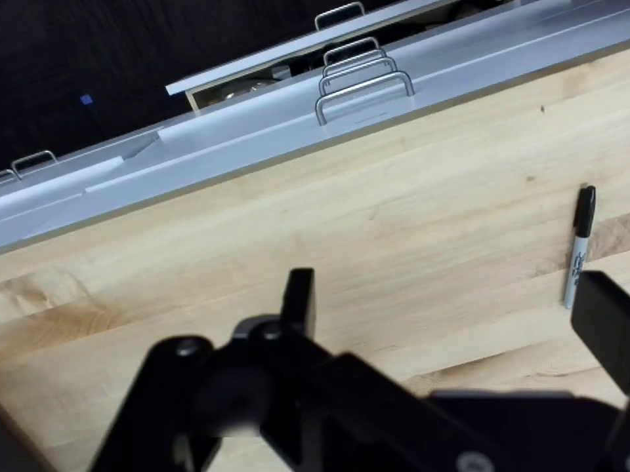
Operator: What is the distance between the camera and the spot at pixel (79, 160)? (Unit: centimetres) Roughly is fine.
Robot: Approximately 97 cm
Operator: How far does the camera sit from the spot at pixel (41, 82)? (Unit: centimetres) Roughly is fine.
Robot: Approximately 128 cm
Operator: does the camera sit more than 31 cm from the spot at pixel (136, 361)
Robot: Yes
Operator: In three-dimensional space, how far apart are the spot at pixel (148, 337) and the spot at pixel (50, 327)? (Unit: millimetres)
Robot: Approximately 98 mm
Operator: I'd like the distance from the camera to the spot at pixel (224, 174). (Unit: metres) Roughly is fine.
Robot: Approximately 0.45 m
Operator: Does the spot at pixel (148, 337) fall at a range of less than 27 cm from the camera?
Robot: No
